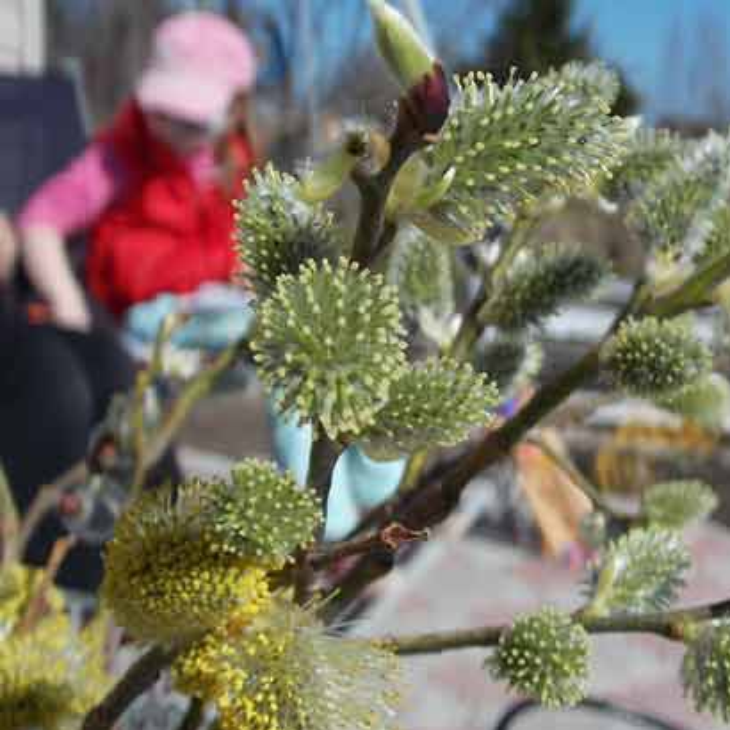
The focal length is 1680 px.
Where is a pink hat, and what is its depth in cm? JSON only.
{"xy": [196, 68], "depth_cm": 285.9}
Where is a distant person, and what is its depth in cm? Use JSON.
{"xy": [150, 182], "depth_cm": 288.8}
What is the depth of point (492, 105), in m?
1.02
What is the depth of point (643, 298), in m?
1.21
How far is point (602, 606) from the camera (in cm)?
118.2
